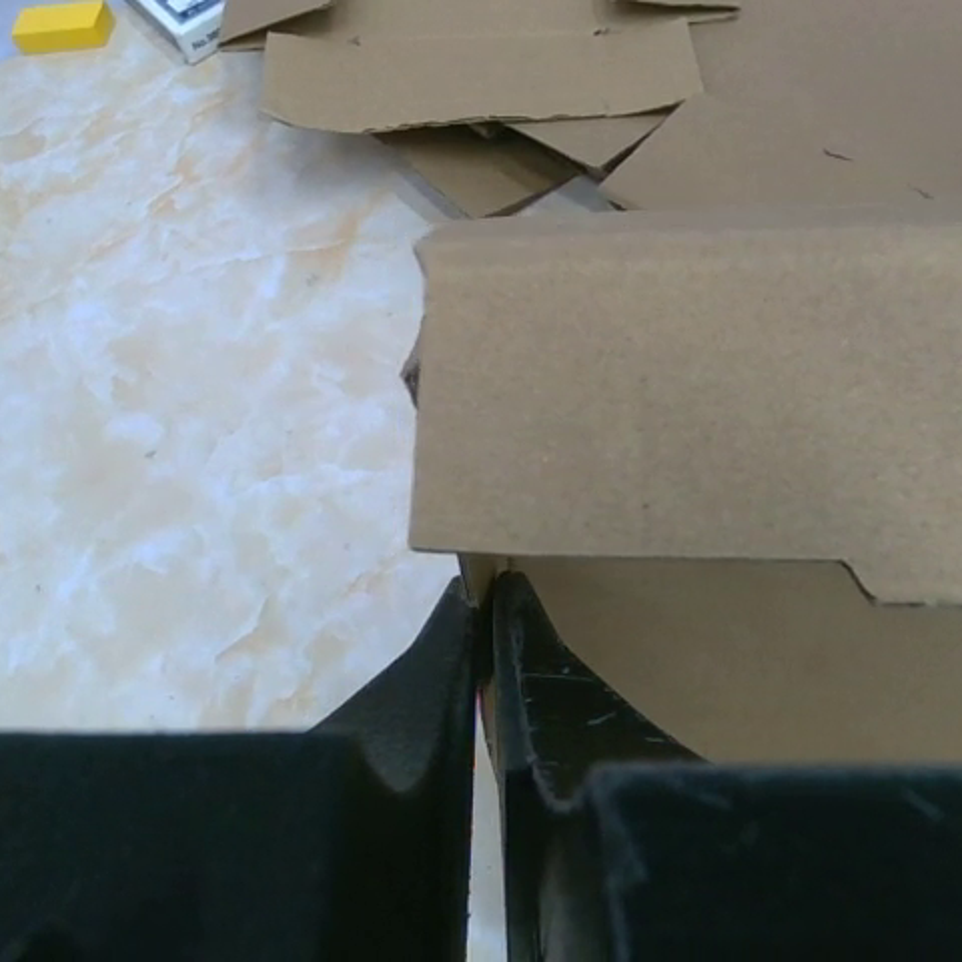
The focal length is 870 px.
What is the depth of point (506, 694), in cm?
9.3
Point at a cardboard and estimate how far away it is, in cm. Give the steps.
Pixel: (425, 81)
Opposite edges: (264, 85), (697, 71)
Apparent size = sqrt((697 - 264)^2 + (85 - 71)^2) = 433 px
Real size ≈ 18.0 cm
Depth = focal length * real size / apparent size = 870 * 18.0 / 433 = 36.2 cm
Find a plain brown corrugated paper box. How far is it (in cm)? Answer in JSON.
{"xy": [880, 459], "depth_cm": 9.2}
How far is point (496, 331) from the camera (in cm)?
9.8
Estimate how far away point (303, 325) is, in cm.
36.1
